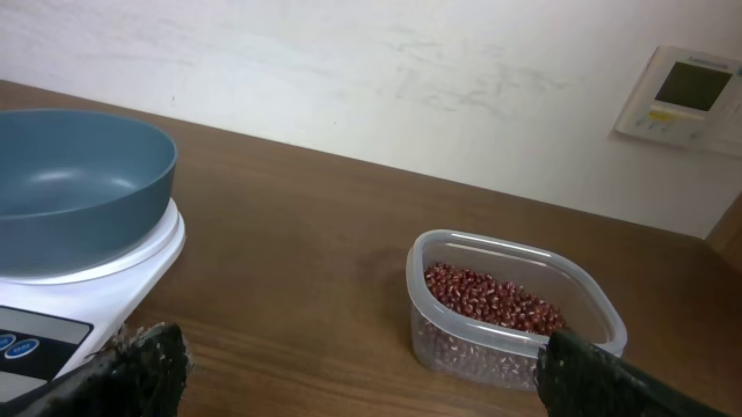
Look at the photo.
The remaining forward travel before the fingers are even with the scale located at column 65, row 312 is 0.124 metres.
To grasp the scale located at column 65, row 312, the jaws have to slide left.
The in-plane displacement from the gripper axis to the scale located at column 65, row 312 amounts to 0.203 metres to the left and 0.096 metres down.
